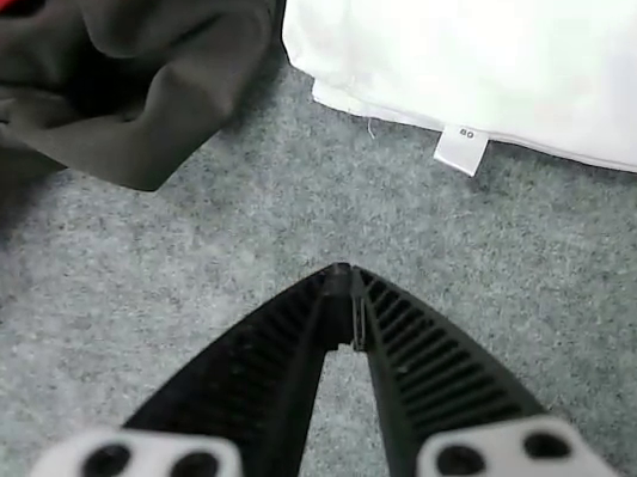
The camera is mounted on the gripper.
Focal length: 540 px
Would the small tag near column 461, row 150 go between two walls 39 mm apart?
yes
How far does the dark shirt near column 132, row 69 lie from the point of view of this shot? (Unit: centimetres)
17.5 cm
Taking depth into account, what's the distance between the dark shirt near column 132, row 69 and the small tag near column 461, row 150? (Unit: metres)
0.111 m
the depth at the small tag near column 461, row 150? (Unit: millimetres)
186 mm
